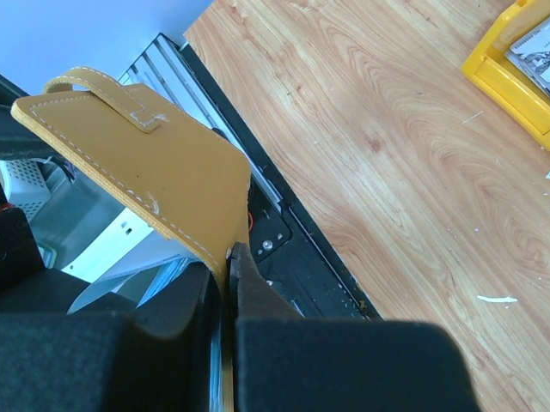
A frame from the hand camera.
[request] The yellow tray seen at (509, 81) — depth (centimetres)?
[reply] I'd say 37.3 cm.
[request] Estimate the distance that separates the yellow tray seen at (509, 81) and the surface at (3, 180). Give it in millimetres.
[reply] approx 706 mm
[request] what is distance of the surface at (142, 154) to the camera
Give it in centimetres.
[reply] That's 12.3 cm.
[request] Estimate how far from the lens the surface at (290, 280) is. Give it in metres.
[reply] The camera is 0.483 m from the surface at (290, 280).
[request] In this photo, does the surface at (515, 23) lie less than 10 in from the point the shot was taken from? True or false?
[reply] false
